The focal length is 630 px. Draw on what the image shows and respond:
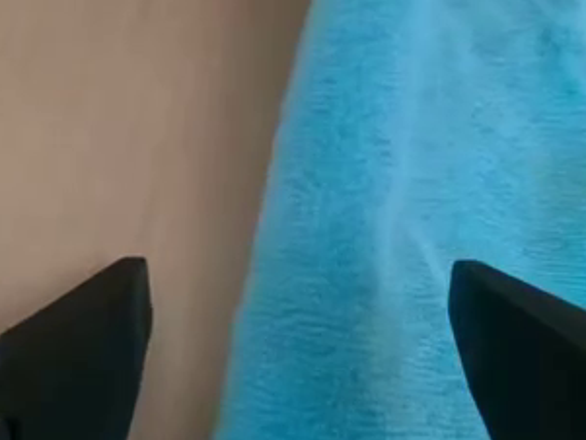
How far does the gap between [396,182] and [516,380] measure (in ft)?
0.202

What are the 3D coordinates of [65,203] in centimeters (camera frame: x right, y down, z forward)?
(-3.8, -0.3, 10.2)

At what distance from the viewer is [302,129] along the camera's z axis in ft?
0.408

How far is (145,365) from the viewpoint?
4.21 inches

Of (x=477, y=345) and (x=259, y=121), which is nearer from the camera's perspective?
(x=477, y=345)

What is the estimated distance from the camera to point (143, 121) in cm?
11.6

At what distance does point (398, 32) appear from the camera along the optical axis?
0.456ft

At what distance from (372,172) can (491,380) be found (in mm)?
54

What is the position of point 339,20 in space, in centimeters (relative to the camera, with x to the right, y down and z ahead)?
(1.0, -4.2, 13.3)

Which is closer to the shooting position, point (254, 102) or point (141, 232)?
point (141, 232)

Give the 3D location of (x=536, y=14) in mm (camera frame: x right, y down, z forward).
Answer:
(73, -62, 194)

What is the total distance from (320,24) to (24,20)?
0.060 m

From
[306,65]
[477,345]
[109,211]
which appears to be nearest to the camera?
[477,345]

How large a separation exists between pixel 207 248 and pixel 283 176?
20mm

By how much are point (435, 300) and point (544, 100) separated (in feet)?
0.365

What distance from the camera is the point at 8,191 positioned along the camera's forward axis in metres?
0.096

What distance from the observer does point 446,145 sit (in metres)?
0.156

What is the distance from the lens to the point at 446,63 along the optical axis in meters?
0.163

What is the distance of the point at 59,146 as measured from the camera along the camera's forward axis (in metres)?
0.103

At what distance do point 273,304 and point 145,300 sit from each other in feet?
0.080

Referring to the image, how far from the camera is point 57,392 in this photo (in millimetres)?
64

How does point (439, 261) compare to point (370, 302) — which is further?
point (439, 261)

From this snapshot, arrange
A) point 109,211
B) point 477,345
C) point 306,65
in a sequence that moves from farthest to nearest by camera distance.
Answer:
point 306,65, point 109,211, point 477,345
